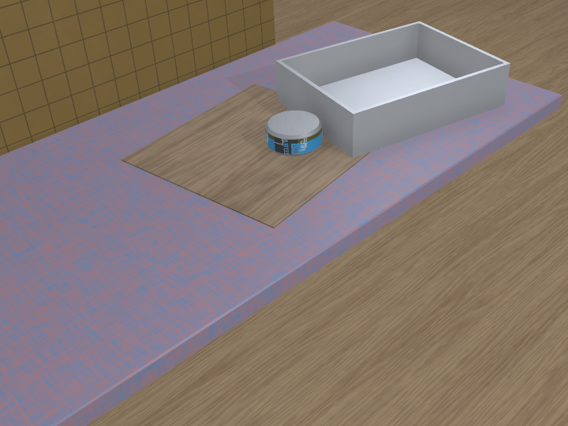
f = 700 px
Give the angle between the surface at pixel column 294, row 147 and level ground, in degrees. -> 90 degrees
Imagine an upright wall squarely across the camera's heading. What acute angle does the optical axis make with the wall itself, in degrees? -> 54 degrees
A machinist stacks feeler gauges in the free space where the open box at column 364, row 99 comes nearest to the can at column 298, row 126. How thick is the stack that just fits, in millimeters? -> 5mm
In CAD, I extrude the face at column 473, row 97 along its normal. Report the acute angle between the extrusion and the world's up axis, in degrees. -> 90 degrees
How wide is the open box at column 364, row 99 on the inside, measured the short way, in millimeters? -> 210mm
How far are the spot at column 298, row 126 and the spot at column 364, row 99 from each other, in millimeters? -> 175mm
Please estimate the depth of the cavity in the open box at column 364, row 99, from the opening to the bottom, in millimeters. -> 66mm
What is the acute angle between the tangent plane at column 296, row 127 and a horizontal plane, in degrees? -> 0 degrees
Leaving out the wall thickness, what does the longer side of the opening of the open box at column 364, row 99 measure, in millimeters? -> 281mm
